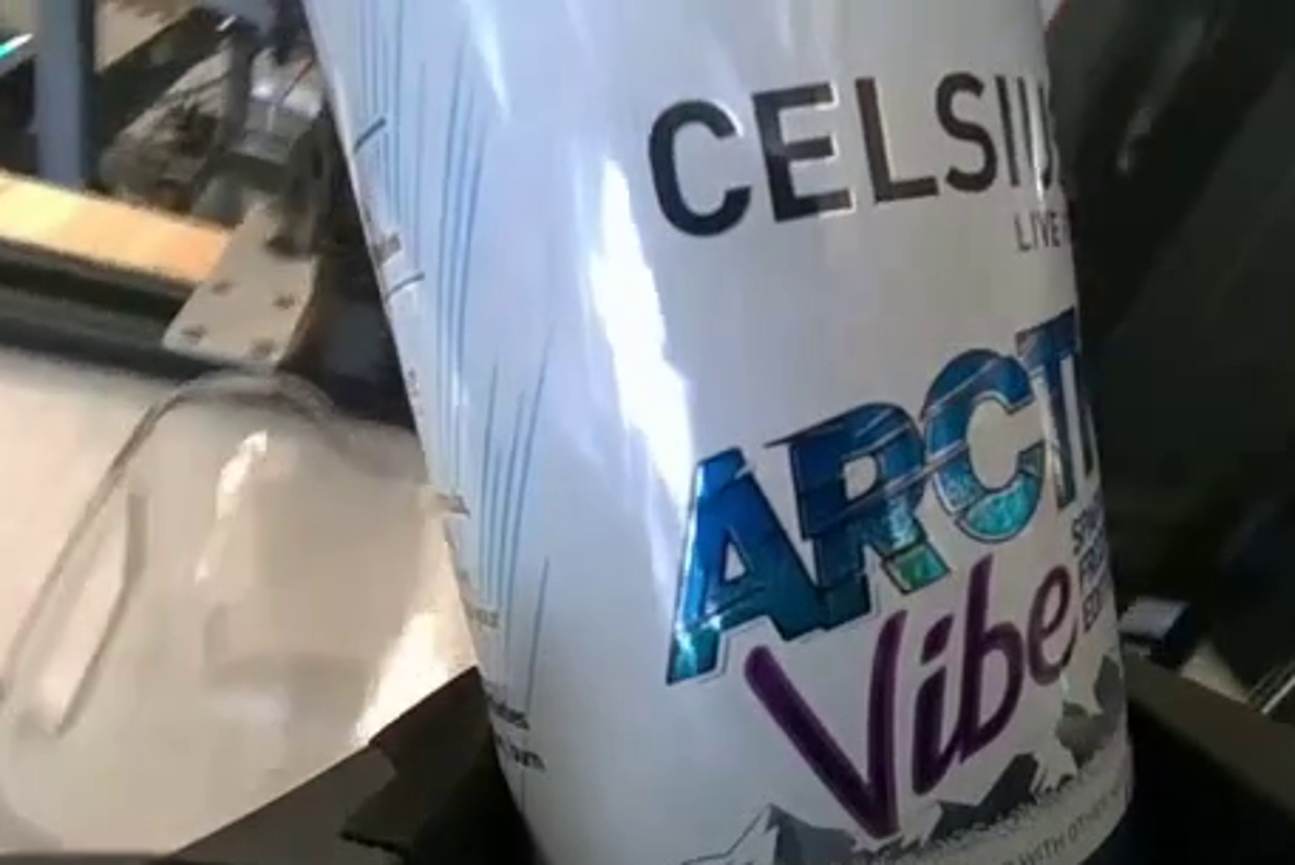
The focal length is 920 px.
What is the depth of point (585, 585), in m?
0.064
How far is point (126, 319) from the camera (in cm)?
45.1
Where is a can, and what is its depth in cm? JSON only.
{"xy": [715, 194], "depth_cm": 5.8}
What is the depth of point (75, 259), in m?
0.467
